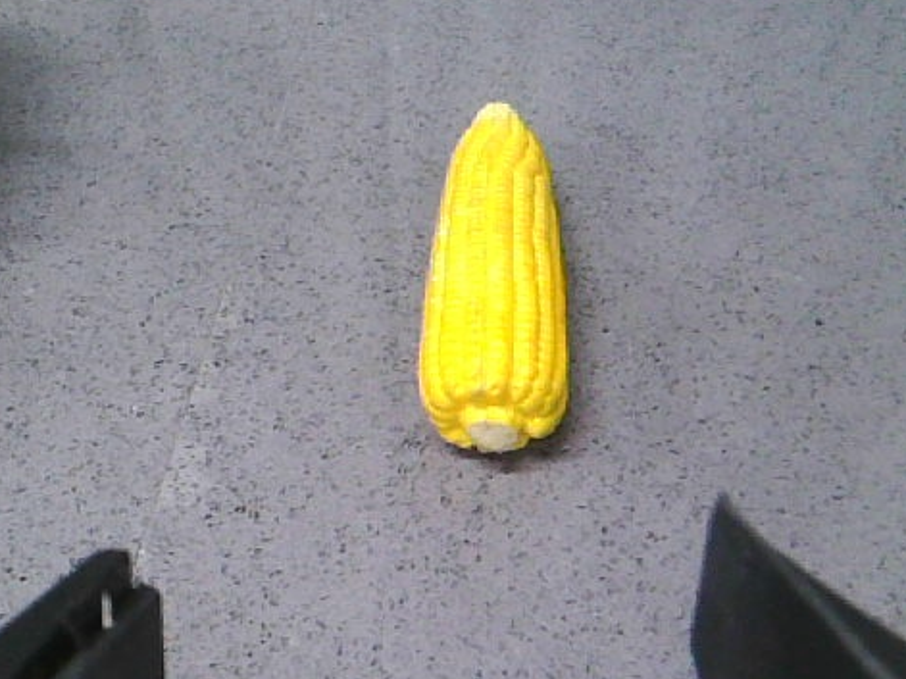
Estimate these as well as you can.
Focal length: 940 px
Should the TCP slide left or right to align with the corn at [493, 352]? Aligning the TCP with the corn requires a shift to the right.
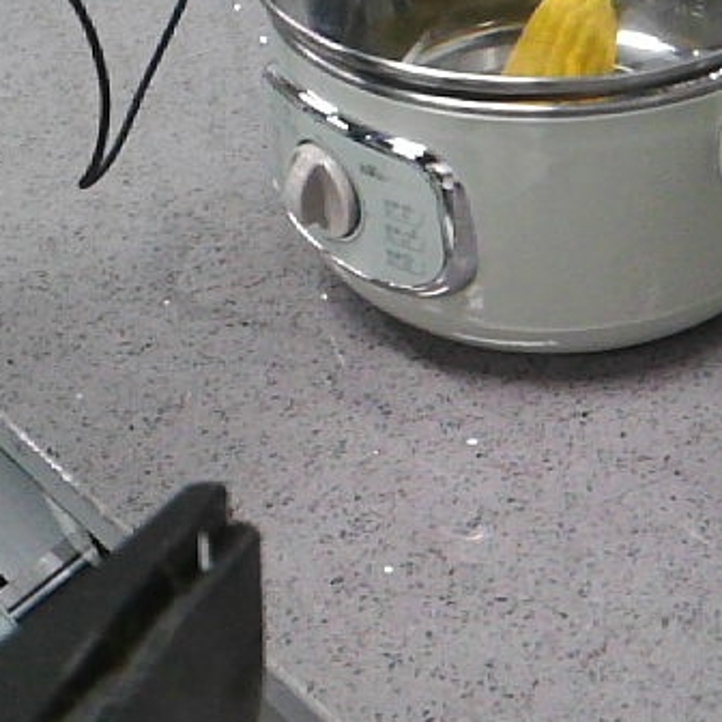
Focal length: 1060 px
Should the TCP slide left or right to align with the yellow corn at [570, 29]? Aligning the TCP with the yellow corn at [570, 29] requires a shift to the right.
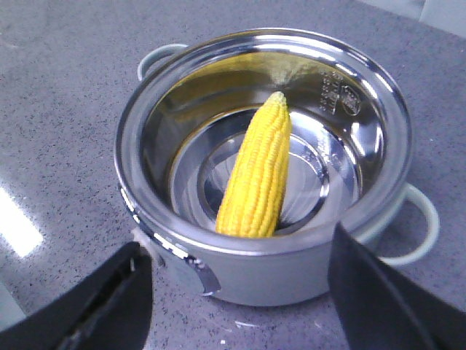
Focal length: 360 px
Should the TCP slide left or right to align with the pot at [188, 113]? Aligning the TCP with the pot requires a shift to the left.
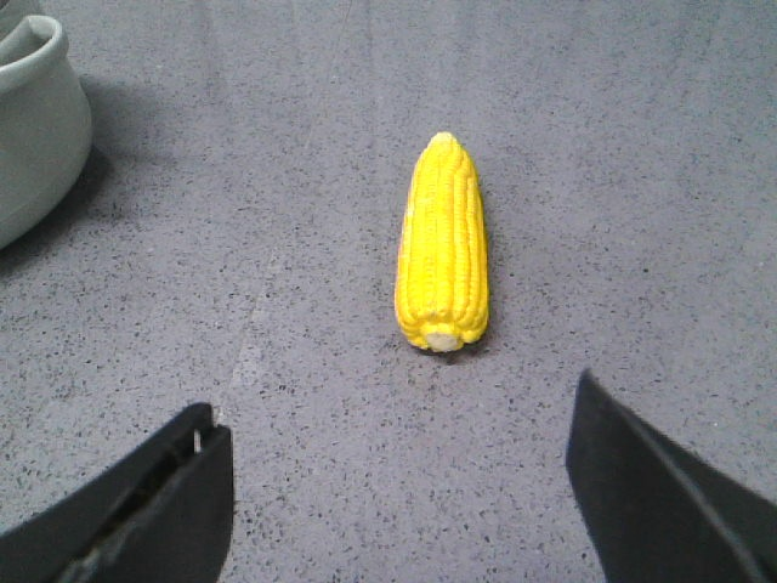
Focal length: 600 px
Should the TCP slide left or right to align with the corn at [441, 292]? Aligning the TCP with the corn requires a shift to the right.
